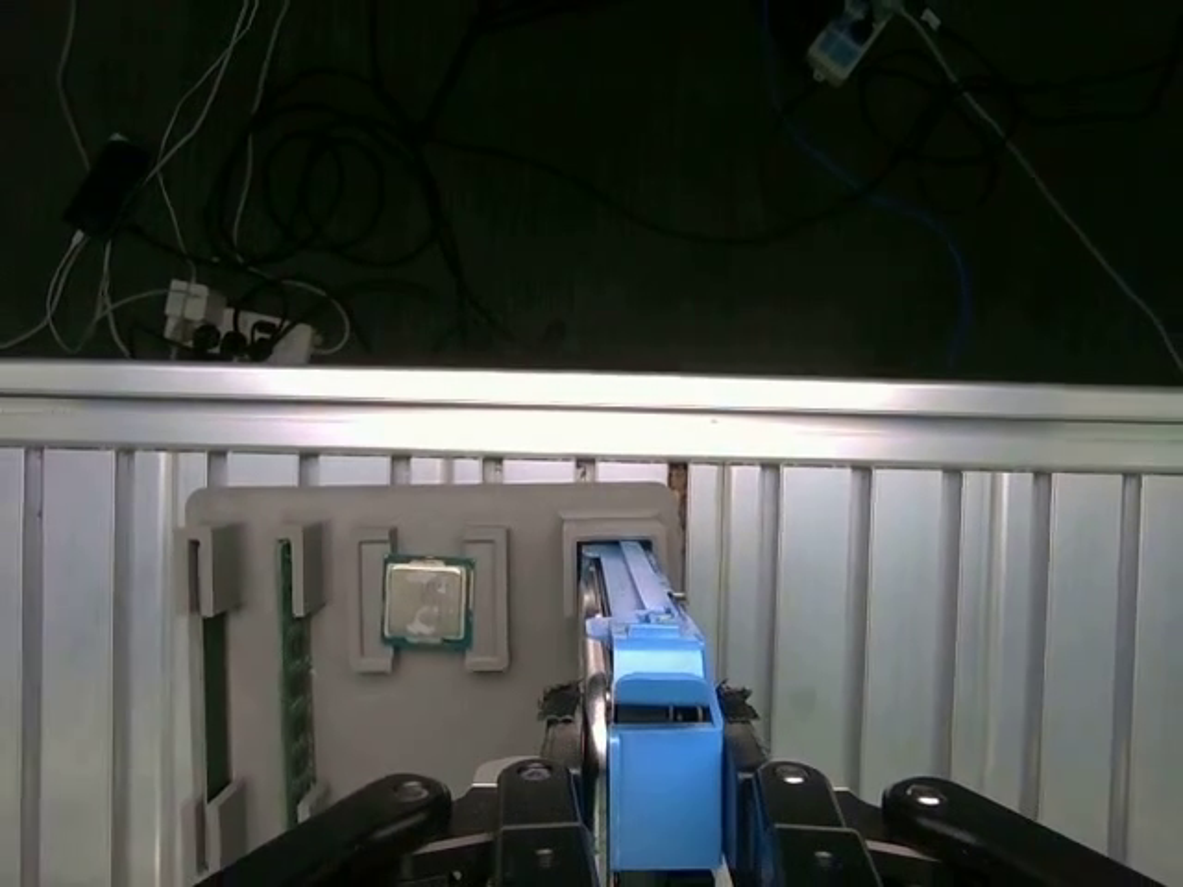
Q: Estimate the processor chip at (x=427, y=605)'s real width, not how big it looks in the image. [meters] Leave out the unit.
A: 0.035
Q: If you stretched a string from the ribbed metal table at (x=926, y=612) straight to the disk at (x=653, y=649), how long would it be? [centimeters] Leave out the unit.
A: 22.1
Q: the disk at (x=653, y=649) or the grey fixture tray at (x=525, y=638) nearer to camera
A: disk
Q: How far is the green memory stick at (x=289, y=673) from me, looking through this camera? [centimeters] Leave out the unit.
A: 28.5
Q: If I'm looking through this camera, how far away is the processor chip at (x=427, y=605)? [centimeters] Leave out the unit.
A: 29.5
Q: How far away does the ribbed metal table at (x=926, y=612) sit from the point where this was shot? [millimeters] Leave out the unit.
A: 318
